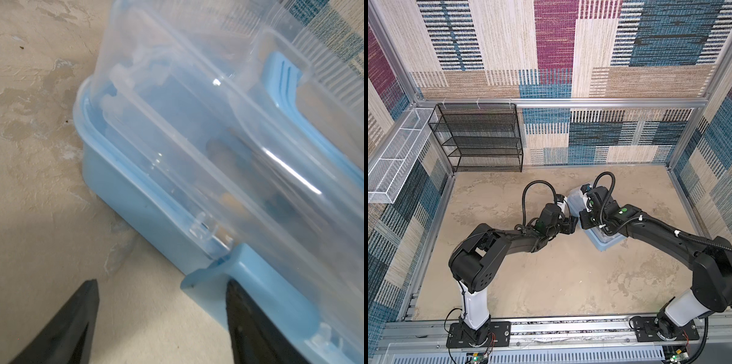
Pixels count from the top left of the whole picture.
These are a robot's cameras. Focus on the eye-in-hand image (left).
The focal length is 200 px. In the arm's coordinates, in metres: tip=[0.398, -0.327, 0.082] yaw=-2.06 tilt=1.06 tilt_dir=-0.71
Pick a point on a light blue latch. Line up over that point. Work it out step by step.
Light blue latch: at (253, 276)
Spot straight below the gripper: (125, 299)
Offset right in the image ≈ 0.036 m
Offset up in the image ≈ 0.005 m
Image right, in the arm's axes = (cos(yaw), sin(yaw)) = (cos(-2.06), sin(-2.06)) = (-0.470, -0.883)
Image up, in the arm's axes = (-sin(yaw), cos(yaw)) = (0.883, -0.470)
Move = offset right * image right + offset up * image up = 0.036 * (-0.470, -0.883) + 0.005 * (0.883, -0.470) = (-0.013, -0.034) m
Target = tip + move = (0.398, -0.327) + (-0.013, -0.034) = (0.385, -0.361) m
Length of the move = sqrt((-0.013)^2 + (-0.034)^2) = 0.036 m
Lined up already (within 0.02 m)? 0.036 >= 0.02, so no
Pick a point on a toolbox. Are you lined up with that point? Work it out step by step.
Toolbox: at (120, 201)
Spot straight below the gripper: (125, 299)
Offset right in the image ≈ -0.017 m
Offset up in the image ≈ 0.055 m
Image right, in the arm's axes = (cos(yaw), sin(yaw)) = (cos(-2.06), sin(-2.06)) = (-0.470, -0.883)
Image up, in the arm's axes = (-sin(yaw), cos(yaw)) = (0.883, -0.470)
Move = offset right * image right + offset up * image up = -0.017 * (-0.470, -0.883) + 0.055 * (0.883, -0.470) = (0.057, -0.011) m
Target = tip + move = (0.398, -0.327) + (0.057, -0.011) = (0.455, -0.338) m
Length of the move = sqrt(0.057^2 + (-0.011)^2) = 0.058 m
Lined up (within 0.02 m)? 0.058 >= 0.02, so no
